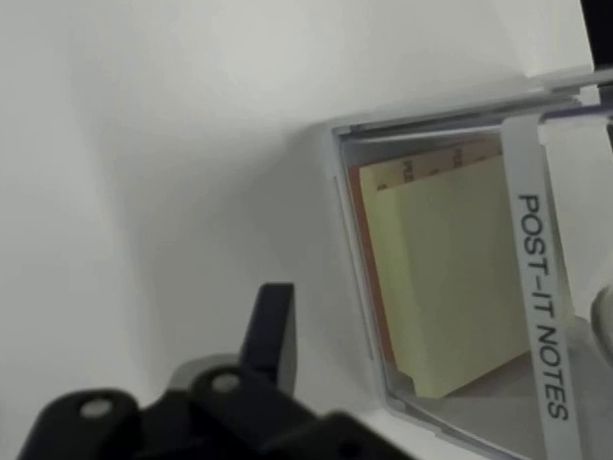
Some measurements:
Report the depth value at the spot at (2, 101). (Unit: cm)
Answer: 20.8 centimetres
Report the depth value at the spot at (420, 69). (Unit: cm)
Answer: 28.4 centimetres
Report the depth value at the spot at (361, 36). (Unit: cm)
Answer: 26.8 centimetres
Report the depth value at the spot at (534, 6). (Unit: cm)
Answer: 31.5 centimetres
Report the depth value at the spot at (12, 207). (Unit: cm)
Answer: 21.0 centimetres
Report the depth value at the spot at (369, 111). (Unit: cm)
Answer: 27.2 centimetres
